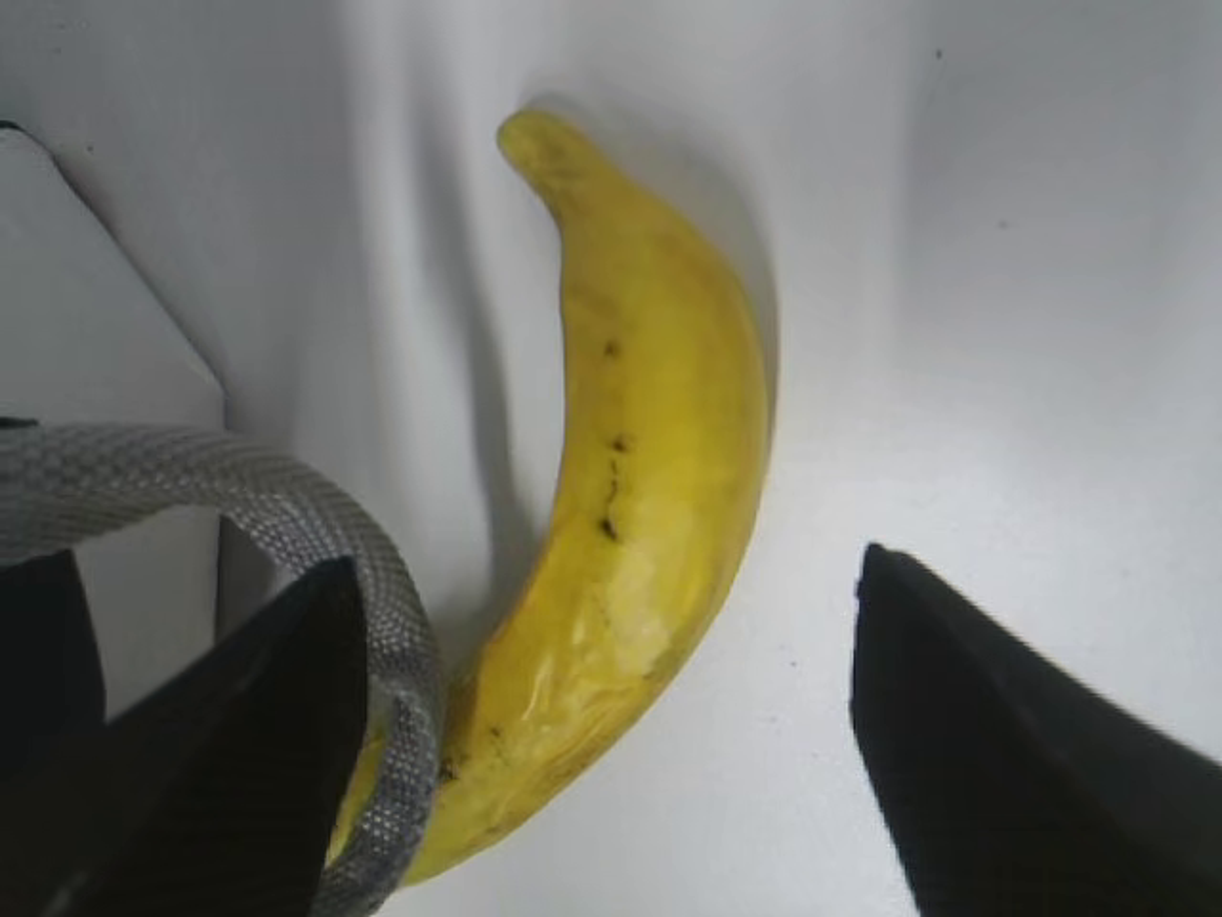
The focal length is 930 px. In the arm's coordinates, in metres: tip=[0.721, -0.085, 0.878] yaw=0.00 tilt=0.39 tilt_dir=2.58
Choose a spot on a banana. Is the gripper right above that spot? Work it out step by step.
Banana: at (663, 459)
Going straight down, the gripper lands at: (686, 516)
Error right in the picture ~ -0.005 m
Error up in the picture ~ 0.009 m
Picture right, in the arm's axes = (cos(yaw), sin(yaw)) = (cos(0.00), sin(0.00)) = (1.000, 0.000)
Picture up, in the arm's axes = (-sin(yaw), cos(yaw)) = (0.000, 1.000)
Move = error right * picture right + error up * picture up = -0.005 * (1.000, 0.000) + 0.009 * (0.000, 1.000) = (-0.005, 0.009) m
Goal = tip + move = (0.721, -0.085) + (-0.005, 0.009) = (0.716, -0.076) m
Length of the move = sqrt((-0.005)**2 + 0.009**2) = 0.010 m
Lined up (within 0.02 m)? 0.010 < 0.02, so yes
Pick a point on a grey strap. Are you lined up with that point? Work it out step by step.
Grey strap: at (302, 524)
Going straight down, the gripper lands at: (686, 516)
Error right in the picture ~ -0.054 m
Error up in the picture ~ 0.004 m
Picture right, in the arm's axes = (cos(yaw), sin(yaw)) = (cos(0.00), sin(0.00)) = (1.000, 0.000)
Picture up, in the arm's axes = (-sin(yaw), cos(yaw)) = (0.000, 1.000)
Move = error right * picture right + error up * picture up = -0.054 * (1.000, 0.000) + 0.004 * (0.000, 1.000) = (-0.054, 0.004) m
Goal = tip + move = (0.721, -0.085) + (-0.054, 0.004) = (0.667, -0.081) m
Length of the move = sqrt((-0.054)**2 + 0.004**2) = 0.054 m
Lined up (within 0.02 m)? 0.054 >= 0.02, so no
